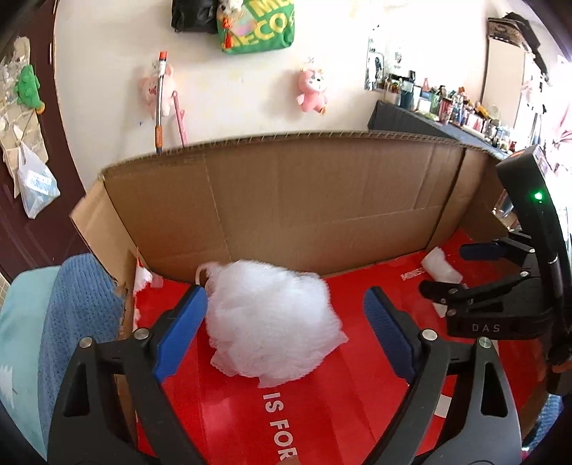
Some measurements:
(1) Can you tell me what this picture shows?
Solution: An open black gripper reaches towards a crumpled white plastic bag on a red surface in front of a cardboard box, with another black device at the right and small bottles and other items in the background.
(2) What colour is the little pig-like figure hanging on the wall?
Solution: Pink.
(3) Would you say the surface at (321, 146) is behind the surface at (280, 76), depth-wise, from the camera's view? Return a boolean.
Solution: False
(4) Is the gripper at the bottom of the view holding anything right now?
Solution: No, its jaws are open and nothing is gripped between them.
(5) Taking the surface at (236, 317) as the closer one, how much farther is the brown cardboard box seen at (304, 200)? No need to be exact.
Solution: Relative to the camera, the brown cardboard box seen at (304, 200) is deeper than the surface at (236, 317) by 24 mm.
